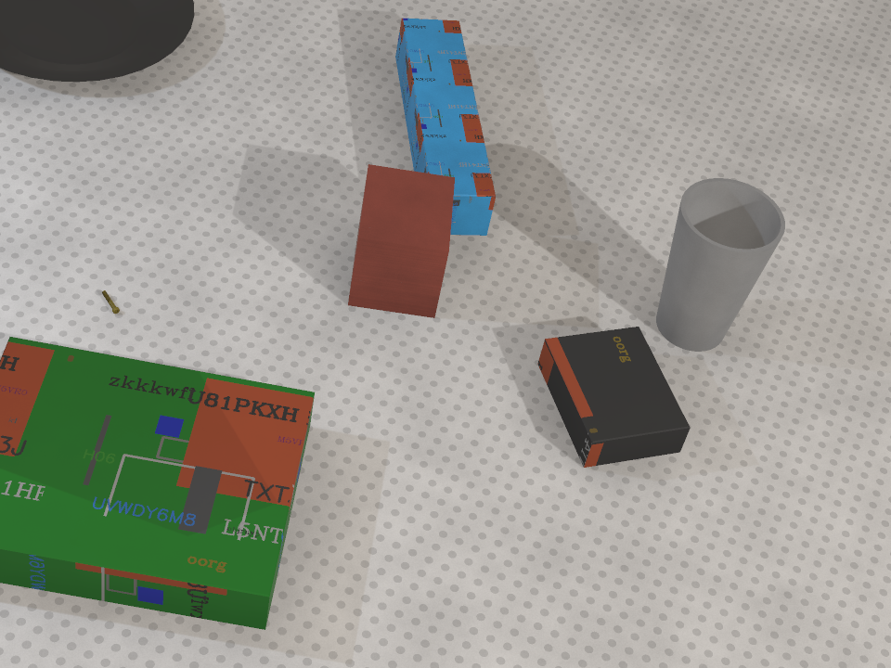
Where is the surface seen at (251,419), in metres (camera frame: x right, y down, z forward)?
(-0.118, 0.052, 0.975)

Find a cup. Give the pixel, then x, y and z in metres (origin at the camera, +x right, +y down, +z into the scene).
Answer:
(712,267), at (0.174, -0.043, 1.052)

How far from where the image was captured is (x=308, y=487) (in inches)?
39.04

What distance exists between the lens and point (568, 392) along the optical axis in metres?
1.043

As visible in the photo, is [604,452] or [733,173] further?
[733,173]

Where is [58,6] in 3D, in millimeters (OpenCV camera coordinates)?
(-304, -257, 1266)

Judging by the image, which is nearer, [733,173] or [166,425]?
[166,425]

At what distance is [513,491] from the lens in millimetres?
1014

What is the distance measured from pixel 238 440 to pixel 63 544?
124 millimetres

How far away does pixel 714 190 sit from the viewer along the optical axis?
1.085m

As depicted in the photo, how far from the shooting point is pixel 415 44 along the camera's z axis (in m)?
1.244

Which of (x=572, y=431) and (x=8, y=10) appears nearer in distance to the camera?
(x=572, y=431)

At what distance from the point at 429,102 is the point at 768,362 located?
0.314 metres

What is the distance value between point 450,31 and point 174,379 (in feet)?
1.373

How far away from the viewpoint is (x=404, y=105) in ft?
4.098

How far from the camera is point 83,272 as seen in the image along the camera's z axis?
108.5 cm

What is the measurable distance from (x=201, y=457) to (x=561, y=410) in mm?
246

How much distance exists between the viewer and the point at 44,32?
48.92 inches
